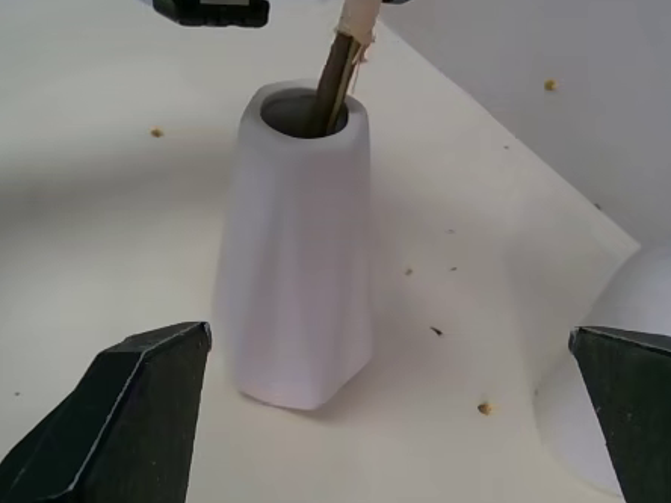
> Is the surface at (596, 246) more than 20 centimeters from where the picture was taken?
yes
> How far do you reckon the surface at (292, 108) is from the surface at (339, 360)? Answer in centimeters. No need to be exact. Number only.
12
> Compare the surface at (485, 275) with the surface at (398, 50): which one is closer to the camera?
surface at (485, 275)
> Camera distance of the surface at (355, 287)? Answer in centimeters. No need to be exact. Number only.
25
